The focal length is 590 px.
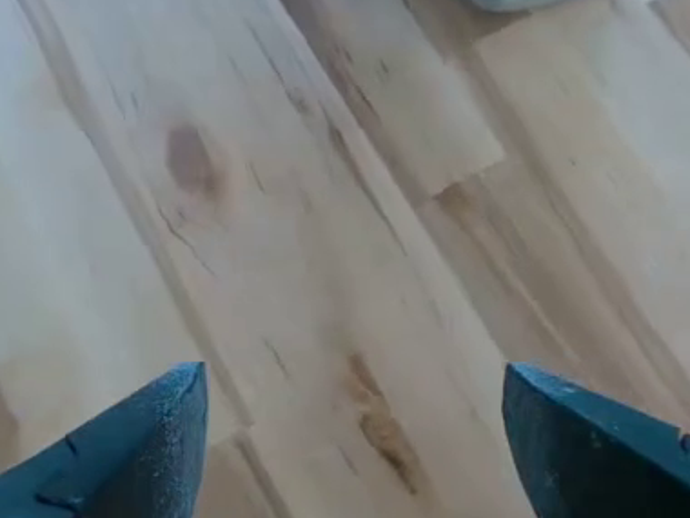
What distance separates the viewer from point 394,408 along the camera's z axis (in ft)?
0.68

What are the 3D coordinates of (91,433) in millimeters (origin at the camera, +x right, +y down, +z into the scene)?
(-33, 23, 74)

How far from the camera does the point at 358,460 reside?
7.98 inches

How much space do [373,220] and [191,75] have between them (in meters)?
0.10

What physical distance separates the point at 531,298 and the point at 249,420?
0.11 meters

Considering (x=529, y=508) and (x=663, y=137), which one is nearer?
(x=529, y=508)

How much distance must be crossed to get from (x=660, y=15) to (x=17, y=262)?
27.9 centimetres

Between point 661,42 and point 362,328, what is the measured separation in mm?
172

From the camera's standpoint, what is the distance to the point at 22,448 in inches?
7.84

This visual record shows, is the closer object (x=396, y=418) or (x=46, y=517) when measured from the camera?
(x=46, y=517)

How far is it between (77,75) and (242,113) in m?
0.07

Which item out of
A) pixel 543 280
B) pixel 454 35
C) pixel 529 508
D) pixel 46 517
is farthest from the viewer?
pixel 454 35

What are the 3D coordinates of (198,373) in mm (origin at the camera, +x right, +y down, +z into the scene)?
(-26, 20, 101)

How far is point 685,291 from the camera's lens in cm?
22.4

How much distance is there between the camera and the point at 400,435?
8.09 inches

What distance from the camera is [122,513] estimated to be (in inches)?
2.61

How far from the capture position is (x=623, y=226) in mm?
230

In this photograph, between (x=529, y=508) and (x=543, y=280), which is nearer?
(x=529, y=508)

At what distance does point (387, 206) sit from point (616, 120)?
9.8 cm

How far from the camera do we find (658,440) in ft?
0.25

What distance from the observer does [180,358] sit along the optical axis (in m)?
0.21

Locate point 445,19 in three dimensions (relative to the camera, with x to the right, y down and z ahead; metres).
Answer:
(0.041, -0.100, 0.253)

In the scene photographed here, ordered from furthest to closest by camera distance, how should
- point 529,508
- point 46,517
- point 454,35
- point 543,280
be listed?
1. point 454,35
2. point 543,280
3. point 529,508
4. point 46,517
